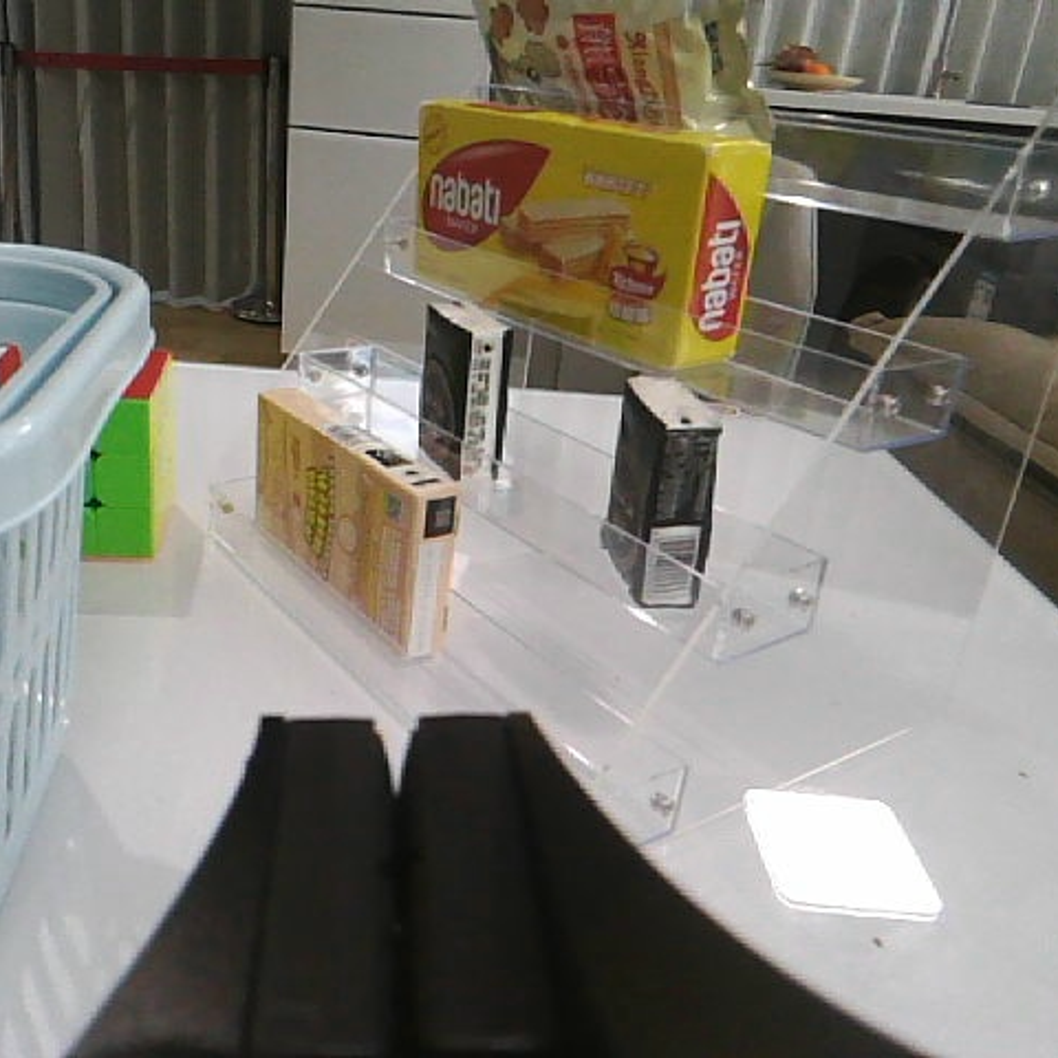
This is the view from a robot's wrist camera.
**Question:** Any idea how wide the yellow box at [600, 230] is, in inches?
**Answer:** A gripper closing on the yellow box at [600, 230] needs an opening of about 3.6 inches.

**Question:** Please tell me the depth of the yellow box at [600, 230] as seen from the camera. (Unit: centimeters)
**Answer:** The camera sees the yellow box at [600, 230] at a depth of 47.2 centimeters.

